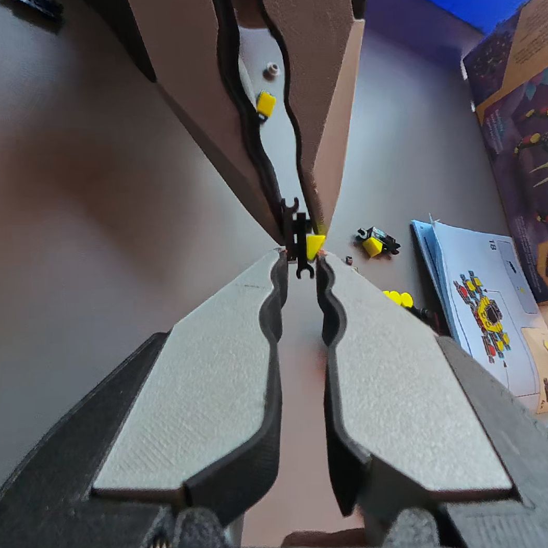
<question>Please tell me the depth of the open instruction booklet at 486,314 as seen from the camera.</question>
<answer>23.6 cm</answer>
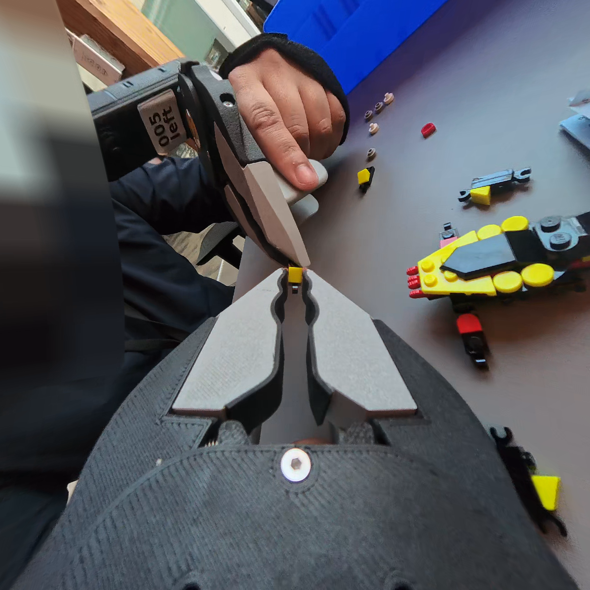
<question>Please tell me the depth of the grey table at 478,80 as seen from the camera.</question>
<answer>16.0 cm</answer>
